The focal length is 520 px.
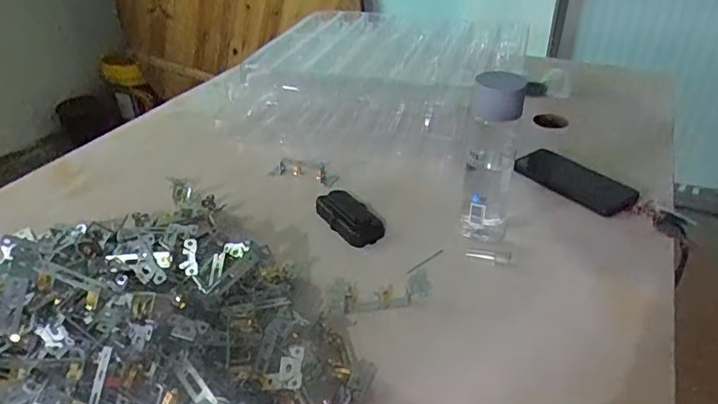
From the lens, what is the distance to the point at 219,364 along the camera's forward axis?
43.2cm

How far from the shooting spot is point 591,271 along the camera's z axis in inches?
24.65

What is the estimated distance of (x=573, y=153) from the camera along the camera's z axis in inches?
39.50

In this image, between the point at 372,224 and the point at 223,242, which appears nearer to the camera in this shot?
the point at 223,242

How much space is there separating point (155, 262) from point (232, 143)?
44.5cm

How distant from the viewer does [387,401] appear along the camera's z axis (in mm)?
461

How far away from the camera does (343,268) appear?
0.616m

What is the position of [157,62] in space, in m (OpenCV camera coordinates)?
(-0.993, -0.686, 2.563)

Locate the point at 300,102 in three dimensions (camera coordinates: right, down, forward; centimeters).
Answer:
(-10.1, -17.2, 89.7)

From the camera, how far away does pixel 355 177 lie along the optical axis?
783 mm

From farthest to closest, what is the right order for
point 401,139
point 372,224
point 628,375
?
point 401,139 > point 372,224 > point 628,375

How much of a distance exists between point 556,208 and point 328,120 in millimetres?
408

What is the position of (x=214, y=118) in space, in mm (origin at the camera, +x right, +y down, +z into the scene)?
(-253, -147, 912)

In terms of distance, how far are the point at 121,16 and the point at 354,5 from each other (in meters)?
1.133

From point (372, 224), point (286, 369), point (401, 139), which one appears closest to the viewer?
point (286, 369)

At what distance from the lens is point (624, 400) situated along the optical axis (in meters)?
0.465

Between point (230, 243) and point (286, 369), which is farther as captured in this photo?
point (230, 243)

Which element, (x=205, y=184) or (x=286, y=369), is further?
(x=205, y=184)

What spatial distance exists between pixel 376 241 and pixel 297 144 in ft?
0.949

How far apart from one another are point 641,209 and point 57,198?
0.807 metres

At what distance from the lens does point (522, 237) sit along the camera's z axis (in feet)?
2.195

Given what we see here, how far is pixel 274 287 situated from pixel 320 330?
0.080 metres

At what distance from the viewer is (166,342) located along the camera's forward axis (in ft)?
1.376
